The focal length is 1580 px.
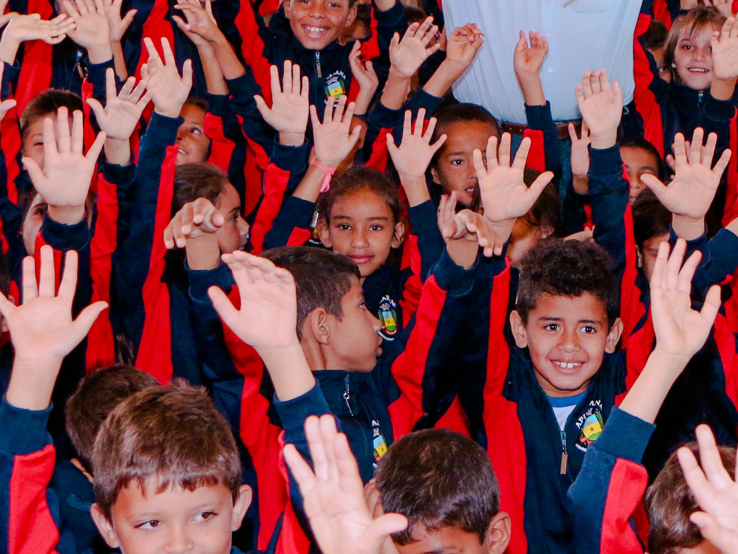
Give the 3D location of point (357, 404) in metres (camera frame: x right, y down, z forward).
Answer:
(-0.02, 0.26, 3.30)

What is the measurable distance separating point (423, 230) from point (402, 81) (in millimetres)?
1145

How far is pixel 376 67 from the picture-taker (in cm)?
599

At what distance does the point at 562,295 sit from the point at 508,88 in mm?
1304

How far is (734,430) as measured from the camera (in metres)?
3.44

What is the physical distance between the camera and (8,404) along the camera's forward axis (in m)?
2.64

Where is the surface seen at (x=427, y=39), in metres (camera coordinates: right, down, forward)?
(0.17, -0.69, 4.60)

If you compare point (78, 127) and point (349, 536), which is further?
point (78, 127)

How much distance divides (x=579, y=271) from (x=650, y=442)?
0.37 metres

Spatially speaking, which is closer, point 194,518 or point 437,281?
point 194,518

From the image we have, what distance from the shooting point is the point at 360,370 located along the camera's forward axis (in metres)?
3.43

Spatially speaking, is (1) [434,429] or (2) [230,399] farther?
(2) [230,399]

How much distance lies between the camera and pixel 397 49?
4626mm

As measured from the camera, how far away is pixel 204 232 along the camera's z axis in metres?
3.68

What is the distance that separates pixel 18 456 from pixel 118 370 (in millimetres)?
594

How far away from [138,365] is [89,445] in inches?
30.1

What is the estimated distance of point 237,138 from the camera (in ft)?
16.4

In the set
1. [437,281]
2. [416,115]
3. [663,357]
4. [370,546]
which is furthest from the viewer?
[416,115]

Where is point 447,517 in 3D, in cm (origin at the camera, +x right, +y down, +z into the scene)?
(13, 38, 252)

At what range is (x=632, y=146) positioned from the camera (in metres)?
4.36

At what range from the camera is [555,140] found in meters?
4.29

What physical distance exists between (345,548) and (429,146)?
1.82 m

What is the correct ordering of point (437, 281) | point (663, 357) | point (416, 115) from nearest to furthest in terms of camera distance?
point (663, 357), point (437, 281), point (416, 115)
